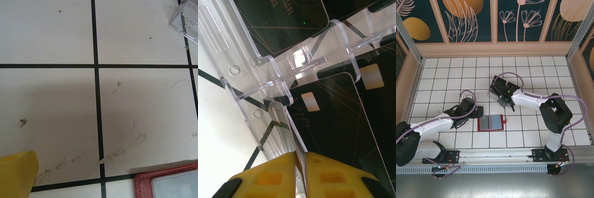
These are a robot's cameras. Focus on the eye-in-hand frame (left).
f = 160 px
Prompt: Say the move that gets the fingers lined up with the red card holder at pixel column 170, row 183.
a) 5 centimeters to the right; 6 centimeters up
b) 5 centimeters to the left; 6 centimeters down
c) 5 centimeters to the right; 6 centimeters down
d) 5 centimeters to the left; 6 centimeters up
Response: c

Prompt: How far ahead of the fingertips is the red card holder at pixel column 170, row 183, measured along the gripper's pointing direction in centimeters? Round it.
Response: 3 centimeters

